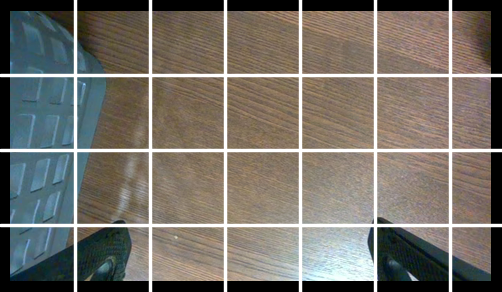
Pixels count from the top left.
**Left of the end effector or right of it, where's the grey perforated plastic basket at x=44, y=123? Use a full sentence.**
To center on the grey perforated plastic basket at x=44, y=123, the arm must translate left.

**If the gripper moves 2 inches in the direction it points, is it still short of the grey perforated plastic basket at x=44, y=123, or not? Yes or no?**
yes

